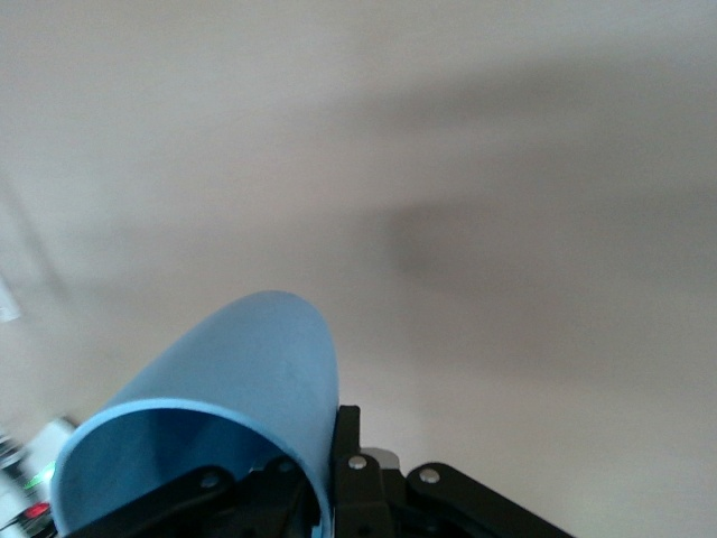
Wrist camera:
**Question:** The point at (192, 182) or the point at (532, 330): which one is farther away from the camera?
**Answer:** point at (192, 182)

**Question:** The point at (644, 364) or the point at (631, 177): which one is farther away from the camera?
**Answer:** point at (644, 364)

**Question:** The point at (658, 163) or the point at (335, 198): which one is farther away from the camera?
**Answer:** point at (335, 198)

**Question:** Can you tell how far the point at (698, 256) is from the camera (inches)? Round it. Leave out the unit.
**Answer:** 11

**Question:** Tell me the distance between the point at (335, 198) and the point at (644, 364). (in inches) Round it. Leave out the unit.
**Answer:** 11

